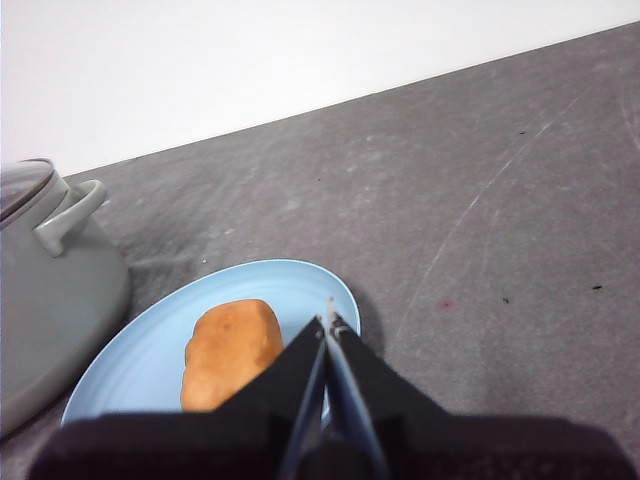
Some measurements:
Q: Depth reading at point (174,189)?
A: around 655 millimetres
Q: depth from camera for point (387,183)
A: around 467 millimetres
Q: Tell me the distance from the viewpoint to point (88,389).
A: around 308 millimetres
